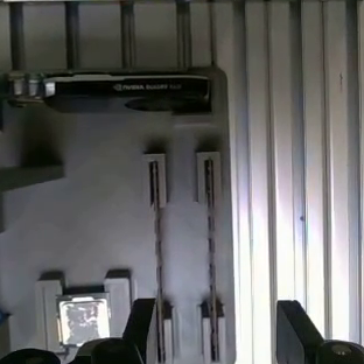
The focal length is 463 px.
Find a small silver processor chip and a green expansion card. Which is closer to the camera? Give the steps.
Small silver processor chip: at (85, 320), depth ≈ 31.6 cm
Green expansion card: at (57, 93), depth ≈ 24.4 cm
Compare the depths: 24.4 < 31.6
Closer: green expansion card
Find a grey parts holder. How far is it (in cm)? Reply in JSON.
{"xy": [104, 201], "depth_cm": 32.1}
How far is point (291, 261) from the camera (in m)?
0.332
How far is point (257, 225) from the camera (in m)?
0.329
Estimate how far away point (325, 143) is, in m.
0.327
